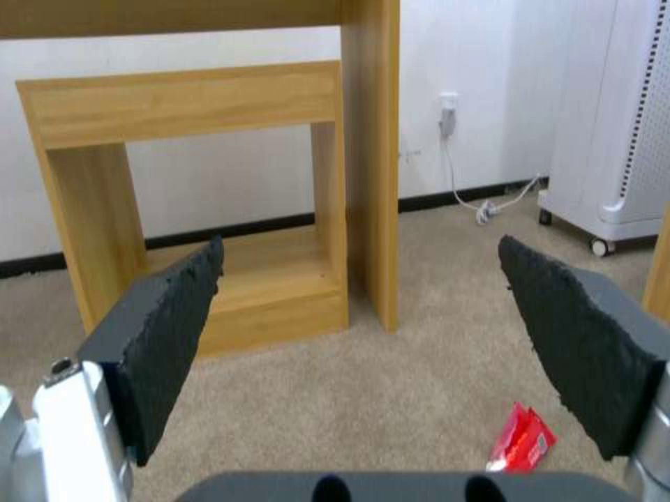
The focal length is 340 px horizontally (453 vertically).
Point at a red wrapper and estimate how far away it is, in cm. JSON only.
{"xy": [520, 438], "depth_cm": 56.2}
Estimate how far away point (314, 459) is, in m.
0.600
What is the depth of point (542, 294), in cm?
10.0
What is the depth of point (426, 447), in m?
0.608
